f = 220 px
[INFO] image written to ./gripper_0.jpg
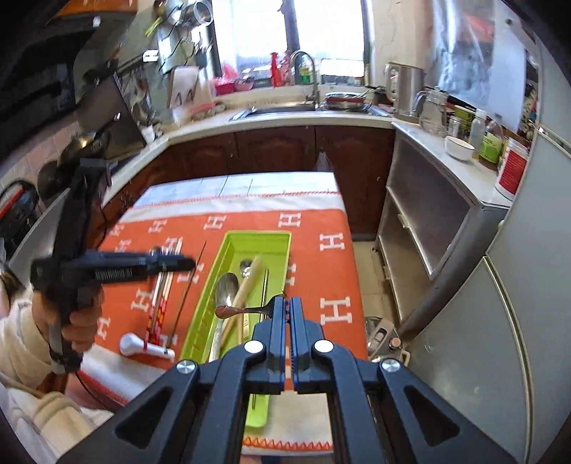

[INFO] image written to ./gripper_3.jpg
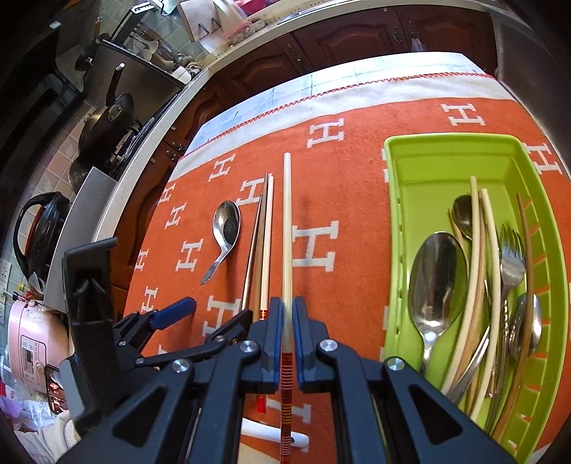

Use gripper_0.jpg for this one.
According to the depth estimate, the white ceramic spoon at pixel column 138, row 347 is 0.257 m from the camera.
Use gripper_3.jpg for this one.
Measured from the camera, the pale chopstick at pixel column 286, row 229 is 0.143 m away.
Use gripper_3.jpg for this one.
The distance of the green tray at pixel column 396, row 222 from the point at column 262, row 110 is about 0.362 m.
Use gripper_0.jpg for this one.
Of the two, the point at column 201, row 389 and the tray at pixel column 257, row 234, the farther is the tray at pixel column 257, row 234.
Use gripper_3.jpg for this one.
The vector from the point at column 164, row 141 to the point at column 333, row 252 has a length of 0.583 m.
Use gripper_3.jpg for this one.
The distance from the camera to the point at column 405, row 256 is 0.137 m.
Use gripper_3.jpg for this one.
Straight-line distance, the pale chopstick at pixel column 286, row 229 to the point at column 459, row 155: 0.143 m.
